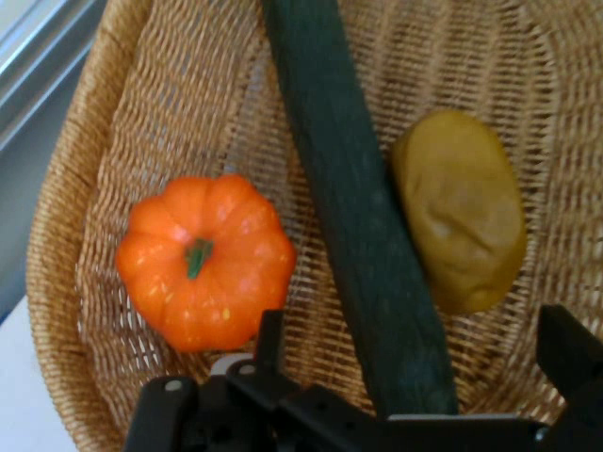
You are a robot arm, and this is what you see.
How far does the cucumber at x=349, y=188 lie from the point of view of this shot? about 24.0 cm
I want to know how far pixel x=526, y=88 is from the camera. about 29.6 cm
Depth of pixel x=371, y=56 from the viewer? about 31.2 cm
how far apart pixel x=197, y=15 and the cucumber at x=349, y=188 about 13.8 cm
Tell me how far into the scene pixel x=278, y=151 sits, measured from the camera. about 31.0 cm
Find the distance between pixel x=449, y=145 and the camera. about 23.6 cm
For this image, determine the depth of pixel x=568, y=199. about 27.4 cm
